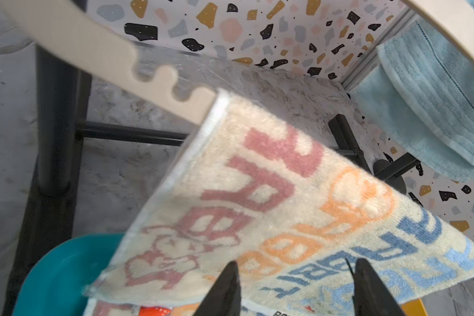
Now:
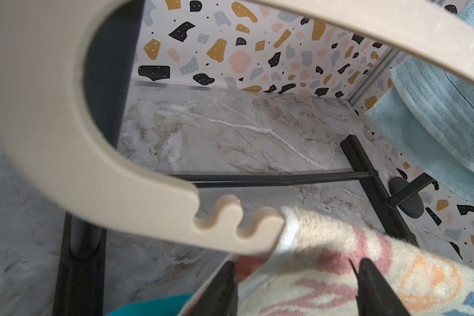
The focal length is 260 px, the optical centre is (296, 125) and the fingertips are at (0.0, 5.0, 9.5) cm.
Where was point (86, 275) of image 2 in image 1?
[54, 212]
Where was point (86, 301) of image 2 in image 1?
[52, 236]
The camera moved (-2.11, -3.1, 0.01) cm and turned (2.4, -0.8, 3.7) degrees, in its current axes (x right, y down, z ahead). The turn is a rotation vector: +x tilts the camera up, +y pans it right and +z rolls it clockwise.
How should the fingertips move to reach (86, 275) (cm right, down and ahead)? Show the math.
Same point in image 1: (54, 212)
Lens distortion: small, but non-square pixels can throw off triangulation
Depth ≈ 24.5 cm
Right of the camera ≈ -19.8 cm
Down from the camera ≈ 13.2 cm
Offset = (right, down, depth) - fingertips = (-19.8, 13.2, 24.5) - (0.0, 5.0, 9.5) = (-19.8, 8.2, 15.0) cm
Between the fingers? no
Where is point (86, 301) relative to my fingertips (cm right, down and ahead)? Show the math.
Same point in image 1: (52, 236)
Lens distortion: small, but non-square pixels can throw off triangulation
Depth ≈ 23.5 cm
Right of the camera ≈ -19.0 cm
Down from the camera ≈ 14.9 cm
Offset = (right, down, depth) - fingertips = (-19.0, 14.9, 23.5) - (0.0, 5.0, 9.5) = (-19.0, 9.9, 14.0) cm
Between the fingers? no
